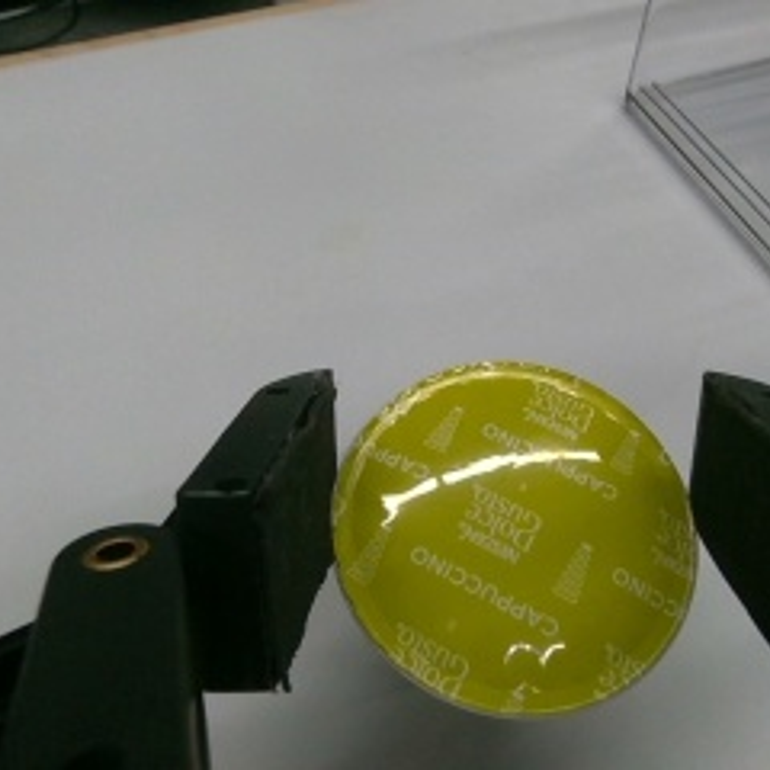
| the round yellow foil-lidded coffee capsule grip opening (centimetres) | 4.8 |
